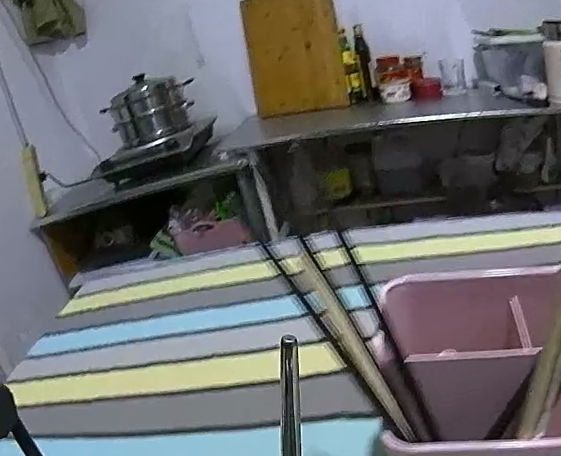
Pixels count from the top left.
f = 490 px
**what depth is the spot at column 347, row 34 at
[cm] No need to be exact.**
Estimated at 160 centimetres.

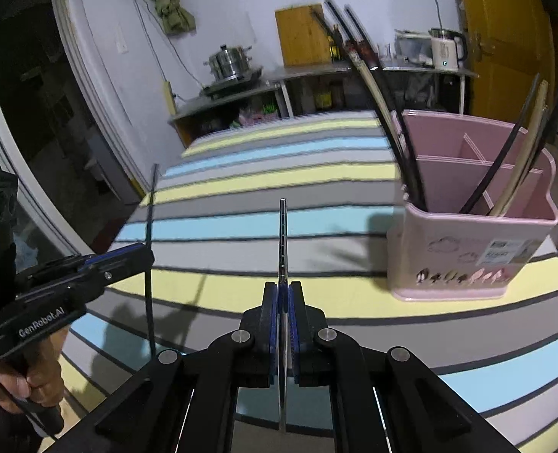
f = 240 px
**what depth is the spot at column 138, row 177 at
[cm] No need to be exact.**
Estimated at 125 centimetres.

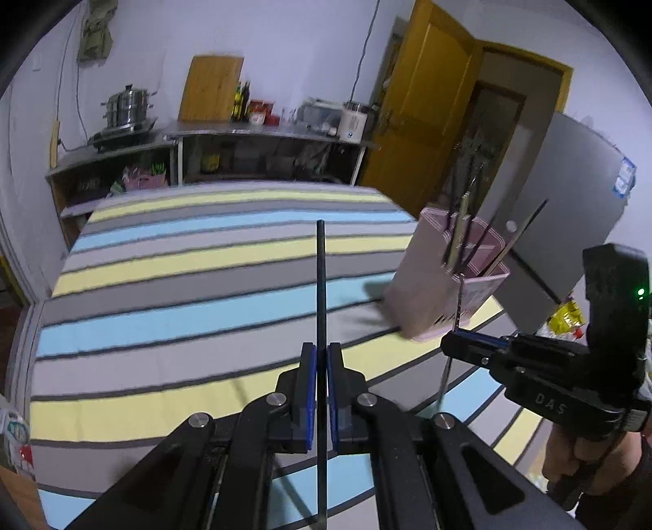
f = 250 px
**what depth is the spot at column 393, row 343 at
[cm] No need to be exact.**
Estimated at 30 centimetres.

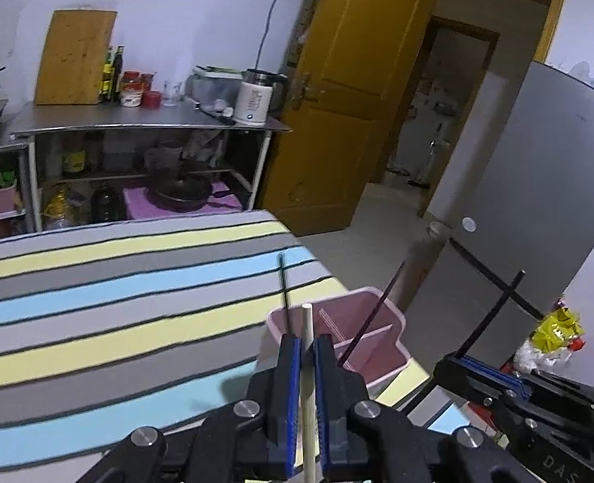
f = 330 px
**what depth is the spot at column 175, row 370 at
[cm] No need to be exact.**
Estimated at 37 centimetres.

